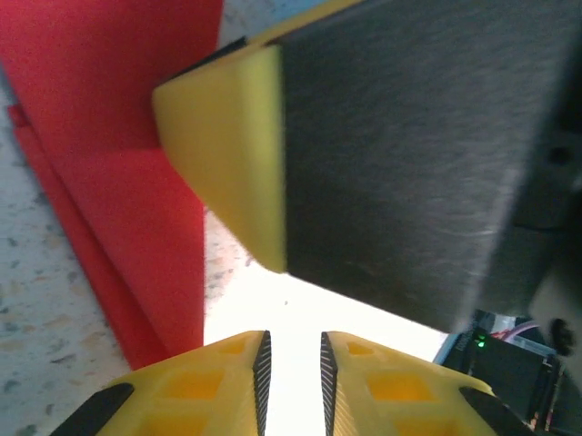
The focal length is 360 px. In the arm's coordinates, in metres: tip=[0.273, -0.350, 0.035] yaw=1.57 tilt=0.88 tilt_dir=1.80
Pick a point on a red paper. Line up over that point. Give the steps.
Red paper: pixel (85, 61)
Where the gripper would land: (235, 314)
Gap right in the image ≈ -0.032 m
Gap up in the image ≈ 0.069 m
Image right, in the arm's axes = (cos(yaw), sin(yaw)) = (cos(1.57), sin(1.57)) = (0.001, 1.000)
Image up, in the arm's axes = (-sin(yaw), cos(yaw)) = (-1.000, 0.001)
Move = gap right * image right + gap up * image up = -0.032 * (0.001, 1.000) + 0.069 * (-1.000, 0.001) = (-0.069, -0.032) m
Goal = tip + move = (0.273, -0.350) + (-0.069, -0.032) = (0.204, -0.382) m
Length of the move = sqrt((-0.069)^2 + (-0.032)^2) = 0.076 m
Lined up already (within 0.02 m)? 0.076 >= 0.02, so no
